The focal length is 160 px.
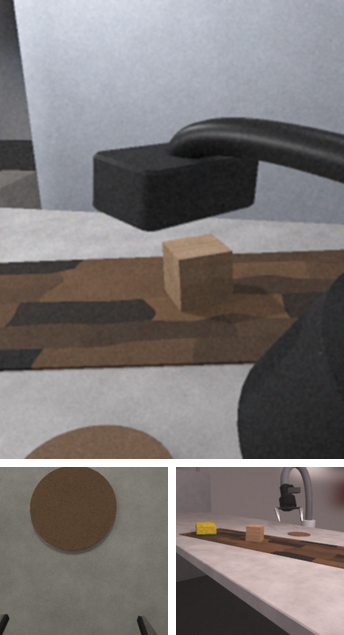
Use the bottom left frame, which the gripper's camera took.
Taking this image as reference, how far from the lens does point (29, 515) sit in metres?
0.177

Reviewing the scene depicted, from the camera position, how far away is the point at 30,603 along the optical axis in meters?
0.170

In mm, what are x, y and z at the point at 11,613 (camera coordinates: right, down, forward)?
(-80, 68, 170)

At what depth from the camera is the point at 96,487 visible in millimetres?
172

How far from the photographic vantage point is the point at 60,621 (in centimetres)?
16.7

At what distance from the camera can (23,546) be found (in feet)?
0.572

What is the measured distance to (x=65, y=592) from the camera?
16.9cm

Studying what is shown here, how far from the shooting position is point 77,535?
0.169 meters

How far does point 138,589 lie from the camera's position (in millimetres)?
166

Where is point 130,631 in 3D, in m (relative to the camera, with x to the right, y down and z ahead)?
(0.049, 0.083, 0.163)

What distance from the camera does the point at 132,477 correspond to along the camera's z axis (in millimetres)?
175
